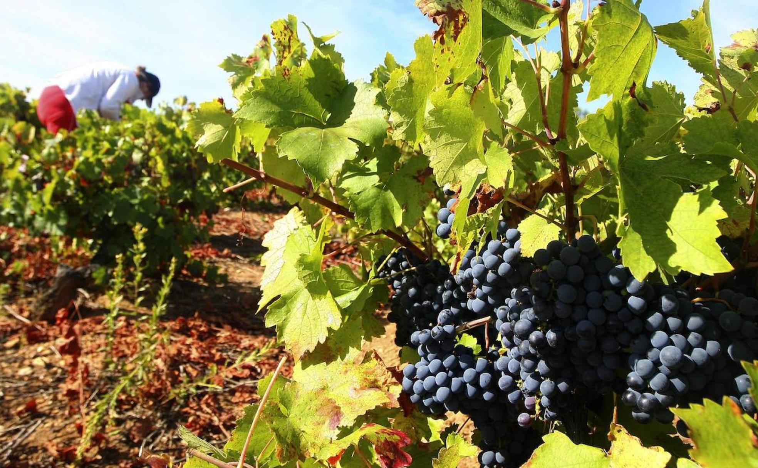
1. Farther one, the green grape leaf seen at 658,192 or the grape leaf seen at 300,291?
grape leaf
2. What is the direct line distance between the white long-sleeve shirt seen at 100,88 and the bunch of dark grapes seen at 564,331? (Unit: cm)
429.1
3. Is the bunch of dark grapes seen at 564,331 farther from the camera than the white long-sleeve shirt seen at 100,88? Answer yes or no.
No
